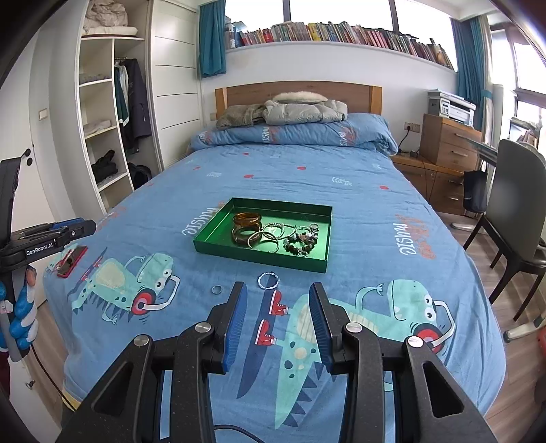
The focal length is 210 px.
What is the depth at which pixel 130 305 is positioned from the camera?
35.0cm

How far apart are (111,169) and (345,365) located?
67.65 inches

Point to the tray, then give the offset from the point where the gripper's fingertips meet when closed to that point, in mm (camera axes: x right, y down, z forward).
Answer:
[259,257], offset (-38, 14, 298)

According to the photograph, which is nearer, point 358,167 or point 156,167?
point 358,167

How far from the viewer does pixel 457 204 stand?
1.42 meters

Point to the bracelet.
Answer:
(268, 280)

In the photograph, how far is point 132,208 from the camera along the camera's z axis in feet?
2.39

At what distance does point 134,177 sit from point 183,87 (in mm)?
968

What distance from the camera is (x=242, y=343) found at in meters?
0.30

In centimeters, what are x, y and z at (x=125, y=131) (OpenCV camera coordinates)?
(-114.4, -76.0, 112.4)

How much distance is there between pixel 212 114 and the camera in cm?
189.8

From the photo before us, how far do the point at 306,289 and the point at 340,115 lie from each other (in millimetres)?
1390

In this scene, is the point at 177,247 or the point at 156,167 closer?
the point at 177,247

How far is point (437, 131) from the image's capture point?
122.6cm

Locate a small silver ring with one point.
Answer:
(216, 290)

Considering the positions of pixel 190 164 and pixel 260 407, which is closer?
pixel 260 407

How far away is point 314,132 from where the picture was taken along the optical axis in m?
1.33

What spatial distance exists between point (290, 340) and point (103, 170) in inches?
62.55

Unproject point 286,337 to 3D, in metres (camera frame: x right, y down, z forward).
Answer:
(0.013, 0.166, 0.304)

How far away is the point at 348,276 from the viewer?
0.39 m
